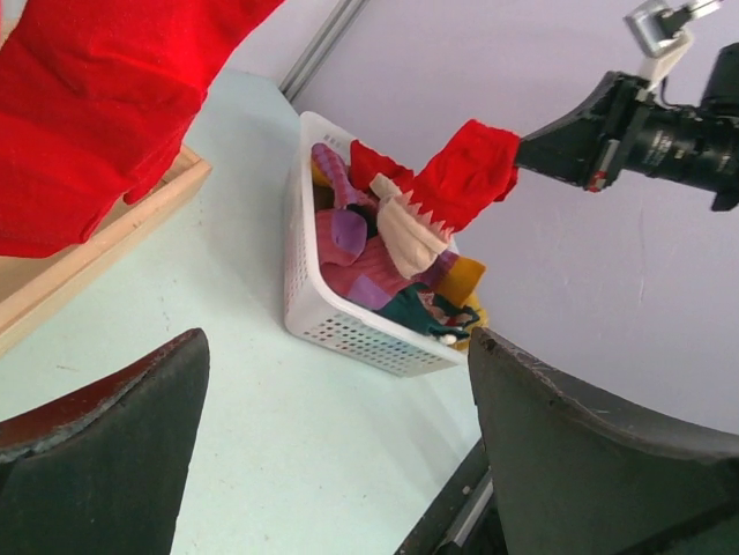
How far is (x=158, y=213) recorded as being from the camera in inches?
18.15

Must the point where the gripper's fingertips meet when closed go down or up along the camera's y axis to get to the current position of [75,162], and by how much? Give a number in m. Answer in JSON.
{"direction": "up", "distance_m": 0.064}

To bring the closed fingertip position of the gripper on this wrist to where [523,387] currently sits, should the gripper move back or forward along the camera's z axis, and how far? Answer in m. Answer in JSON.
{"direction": "back", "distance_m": 0.044}

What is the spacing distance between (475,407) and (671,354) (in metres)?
0.300

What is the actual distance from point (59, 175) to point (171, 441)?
0.132 metres

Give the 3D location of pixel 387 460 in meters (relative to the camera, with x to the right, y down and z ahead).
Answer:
(0.018, 0.194, 0.526)

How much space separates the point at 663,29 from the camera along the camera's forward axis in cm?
41.1

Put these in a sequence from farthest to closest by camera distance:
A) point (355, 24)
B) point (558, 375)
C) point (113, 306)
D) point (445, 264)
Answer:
1. point (355, 24)
2. point (445, 264)
3. point (113, 306)
4. point (558, 375)

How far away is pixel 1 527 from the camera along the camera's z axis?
5.8 cm

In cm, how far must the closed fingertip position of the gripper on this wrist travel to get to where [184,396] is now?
4.7

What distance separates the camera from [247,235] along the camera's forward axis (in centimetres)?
59.5

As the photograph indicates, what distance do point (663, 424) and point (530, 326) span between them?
785 mm

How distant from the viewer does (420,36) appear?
83.1cm

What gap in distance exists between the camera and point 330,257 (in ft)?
1.785

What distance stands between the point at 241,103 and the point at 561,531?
802 mm

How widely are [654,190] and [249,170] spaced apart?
0.565 m

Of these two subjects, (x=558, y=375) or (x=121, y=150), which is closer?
(x=558, y=375)

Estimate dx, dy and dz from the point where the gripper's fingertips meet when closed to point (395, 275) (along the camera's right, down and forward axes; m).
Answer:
(0.038, -0.020, 0.415)

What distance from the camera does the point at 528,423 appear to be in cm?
10.3

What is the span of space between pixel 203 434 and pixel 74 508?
354mm

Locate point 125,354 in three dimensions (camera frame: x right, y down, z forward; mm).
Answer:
(-201, 63, 396)

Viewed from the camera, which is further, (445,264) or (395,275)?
(445,264)

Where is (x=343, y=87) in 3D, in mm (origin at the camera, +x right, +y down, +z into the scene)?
(-49, -352, 919)

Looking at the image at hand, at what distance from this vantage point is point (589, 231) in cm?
76.3

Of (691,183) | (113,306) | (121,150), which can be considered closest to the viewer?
(121,150)

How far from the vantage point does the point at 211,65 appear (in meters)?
0.189
